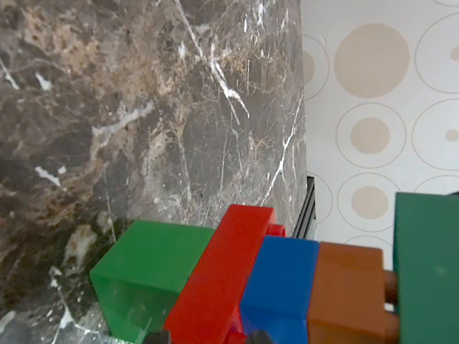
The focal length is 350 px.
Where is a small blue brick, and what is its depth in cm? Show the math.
Position in the image: (279, 285)
Opposite edges: (240, 312), (307, 316)
Size in the image = √((307 - 240)² + (316 - 312)²) = 67 px
Real size ≈ 1.9 cm
Depth = focal length · real size / size in the image = 350 · 1.9 / 67 = 9.9 cm
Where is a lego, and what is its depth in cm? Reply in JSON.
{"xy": [141, 274], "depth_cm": 12.3}
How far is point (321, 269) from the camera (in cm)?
10.8
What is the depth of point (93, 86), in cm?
12.9
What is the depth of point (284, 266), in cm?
11.2
